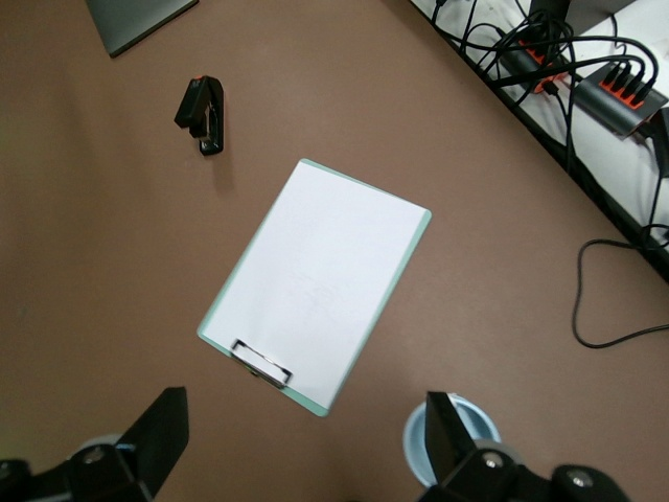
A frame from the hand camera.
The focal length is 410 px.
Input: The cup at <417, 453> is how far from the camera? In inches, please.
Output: 16.4 inches.
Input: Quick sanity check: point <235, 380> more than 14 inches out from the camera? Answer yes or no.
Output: Yes.
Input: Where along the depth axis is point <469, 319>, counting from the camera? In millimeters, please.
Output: 508 millimeters.
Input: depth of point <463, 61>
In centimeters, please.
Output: 61.9 centimeters.
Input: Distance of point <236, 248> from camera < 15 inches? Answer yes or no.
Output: No.
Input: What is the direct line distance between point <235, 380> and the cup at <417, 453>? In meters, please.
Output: 0.263 meters.
